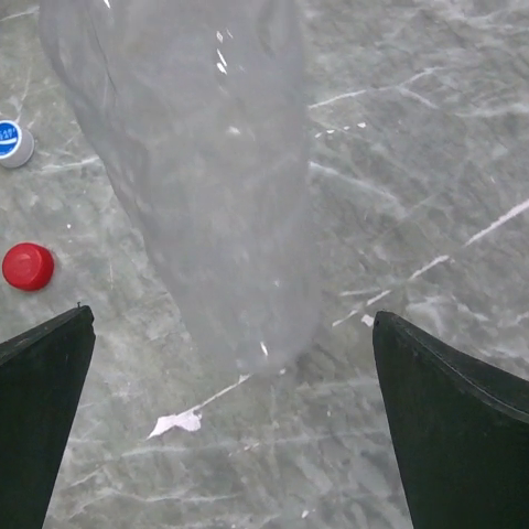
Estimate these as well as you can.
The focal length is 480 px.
[request] If y increases upward from the bottom of the image, is the y of the blue-and-white cap at <8, 141> minus the y of the red cap at <27, 267> positive or negative?
[reply] Positive.
[request] If the items were numbered upward starting from the bottom of the picture, which of the red cap at <27, 267> or the blue-and-white cap at <8, 141> gets the larger number?
[reply] The blue-and-white cap.
[request] If you read the photo like a line of Hebrew text, does the red cap at <27, 267> come after or before the middle?
[reply] After.
